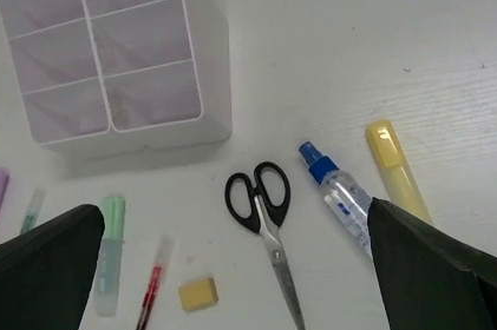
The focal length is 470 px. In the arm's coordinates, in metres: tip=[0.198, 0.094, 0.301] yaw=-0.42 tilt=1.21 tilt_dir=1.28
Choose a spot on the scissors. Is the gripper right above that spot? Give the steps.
Scissors: at (265, 219)
Going straight down, the gripper lands at: (356, 269)
Offset right in the image ≈ -0.079 m
Offset up in the image ≈ 0.048 m
Image right, in the arm's axes = (cos(yaw), sin(yaw)) = (cos(-0.42), sin(-0.42)) = (0.913, -0.408)
Image up, in the arm's axes = (-sin(yaw), cos(yaw)) = (0.408, 0.913)
Move = offset right · image right + offset up · image up = -0.079 · (0.913, -0.408) + 0.048 · (0.408, 0.913) = (-0.053, 0.076) m
Goal = tip + move = (0.198, 0.094) + (-0.053, 0.076) = (0.145, 0.170) m
Length of the move = √((-0.053)² + 0.076²) = 0.093 m
Lined up (within 0.02 m)? 0.093 ≥ 0.02, so no
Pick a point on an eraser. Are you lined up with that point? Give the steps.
Eraser: at (198, 296)
Going straight down, the gripper lands at: (356, 269)
Offset right in the image ≈ -0.143 m
Offset up in the image ≈ -0.020 m
Image right, in the arm's axes = (cos(yaw), sin(yaw)) = (cos(-0.42), sin(-0.42)) = (0.913, -0.408)
Image up, in the arm's axes = (-sin(yaw), cos(yaw)) = (0.408, 0.913)
Move = offset right · image right + offset up · image up = -0.143 · (0.913, -0.408) + (-0.020) · (0.408, 0.913) = (-0.139, 0.040) m
Goal = tip + move = (0.198, 0.094) + (-0.139, 0.040) = (0.059, 0.134) m
Length of the move = √((-0.139)² + 0.040²) = 0.145 m
Lined up (within 0.02 m)? 0.145 ≥ 0.02, so no
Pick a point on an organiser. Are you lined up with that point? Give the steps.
Organiser: at (118, 43)
Going straight down, the gripper lands at: (356, 269)
Offset right in the image ≈ -0.199 m
Offset up in the image ≈ 0.217 m
Image right, in the arm's axes = (cos(yaw), sin(yaw)) = (cos(-0.42), sin(-0.42)) = (0.913, -0.408)
Image up, in the arm's axes = (-sin(yaw), cos(yaw)) = (0.408, 0.913)
Move = offset right · image right + offset up · image up = -0.199 · (0.913, -0.408) + 0.217 · (0.408, 0.913) = (-0.093, 0.279) m
Goal = tip + move = (0.198, 0.094) + (-0.093, 0.279) = (0.105, 0.373) m
Length of the move = √((-0.093)² + 0.279²) = 0.294 m
Lined up (within 0.02 m)? 0.294 ≥ 0.02, so no
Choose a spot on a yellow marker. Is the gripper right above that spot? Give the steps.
Yellow marker: at (401, 185)
Going straight down, the gripper lands at: (356, 269)
Offset right in the image ≈ 0.047 m
Offset up in the image ≈ 0.067 m
Image right, in the arm's axes = (cos(yaw), sin(yaw)) = (cos(-0.42), sin(-0.42)) = (0.913, -0.408)
Image up, in the arm's axes = (-sin(yaw), cos(yaw)) = (0.408, 0.913)
Move = offset right · image right + offset up · image up = 0.047 · (0.913, -0.408) + 0.067 · (0.408, 0.913) = (0.070, 0.042) m
Goal = tip + move = (0.198, 0.094) + (0.070, 0.042) = (0.268, 0.136) m
Length of the move = √(0.070² + 0.042²) = 0.082 m
Lined up (within 0.02 m)? 0.082 ≥ 0.02, so no
